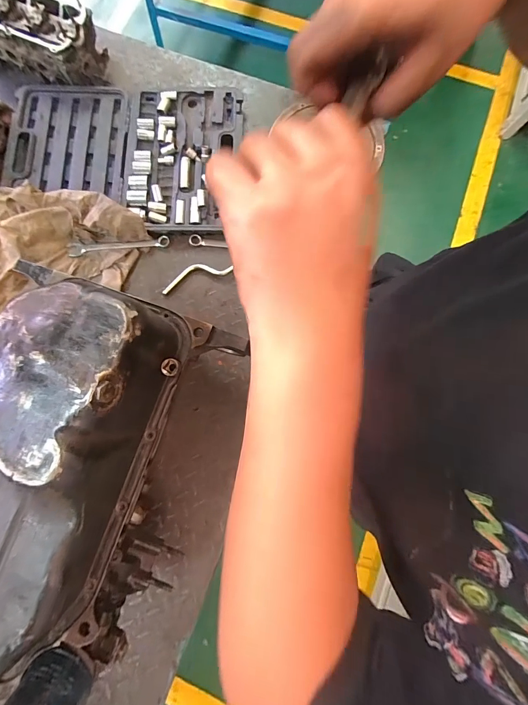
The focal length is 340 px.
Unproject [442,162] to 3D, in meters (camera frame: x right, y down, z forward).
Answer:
(0.738, -0.815, 1.379)

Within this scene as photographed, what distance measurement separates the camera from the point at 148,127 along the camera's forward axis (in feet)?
2.36

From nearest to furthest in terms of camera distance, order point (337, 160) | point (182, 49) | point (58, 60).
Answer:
point (337, 160) < point (58, 60) < point (182, 49)

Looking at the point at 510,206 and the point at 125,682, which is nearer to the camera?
the point at 125,682

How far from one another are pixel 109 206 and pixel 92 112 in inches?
12.14

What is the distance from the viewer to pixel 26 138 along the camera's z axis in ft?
2.33

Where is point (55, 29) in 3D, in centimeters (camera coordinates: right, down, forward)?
(-48.1, -74.5, 64.3)

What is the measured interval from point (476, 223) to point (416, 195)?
28.5 cm

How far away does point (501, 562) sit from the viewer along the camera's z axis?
0.700 ft

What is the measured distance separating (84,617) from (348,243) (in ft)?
1.72

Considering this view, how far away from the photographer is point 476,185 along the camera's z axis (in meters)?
1.51

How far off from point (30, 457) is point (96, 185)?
0.68 metres

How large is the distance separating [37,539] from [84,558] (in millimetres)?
54

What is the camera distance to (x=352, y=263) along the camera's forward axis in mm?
162

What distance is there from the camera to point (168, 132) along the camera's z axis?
2.355 ft

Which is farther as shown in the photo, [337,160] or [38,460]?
[38,460]

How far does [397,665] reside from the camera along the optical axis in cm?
19.3

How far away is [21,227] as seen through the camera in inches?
26.12

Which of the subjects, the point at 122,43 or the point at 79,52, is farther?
the point at 122,43

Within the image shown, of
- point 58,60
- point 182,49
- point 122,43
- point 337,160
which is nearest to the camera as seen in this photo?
point 337,160

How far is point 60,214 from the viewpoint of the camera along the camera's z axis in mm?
683

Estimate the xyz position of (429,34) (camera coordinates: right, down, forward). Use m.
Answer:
(0.087, -0.171, 0.165)

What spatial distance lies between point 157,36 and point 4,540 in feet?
6.79
